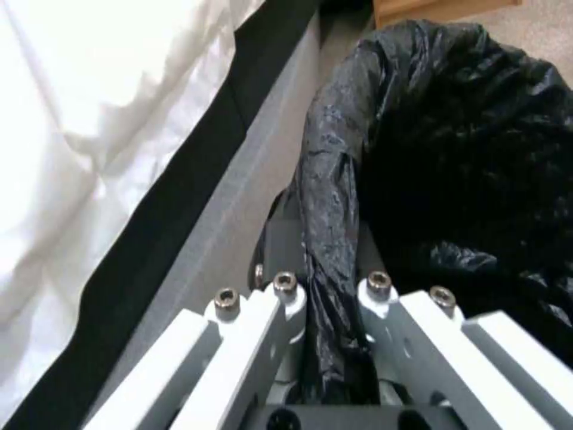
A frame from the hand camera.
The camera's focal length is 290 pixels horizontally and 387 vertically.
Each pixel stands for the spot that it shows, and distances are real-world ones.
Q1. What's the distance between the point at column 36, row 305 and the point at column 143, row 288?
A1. 13.7 centimeters.

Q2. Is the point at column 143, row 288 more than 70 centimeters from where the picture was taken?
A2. No.

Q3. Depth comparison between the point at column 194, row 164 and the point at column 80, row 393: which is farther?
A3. The point at column 194, row 164.

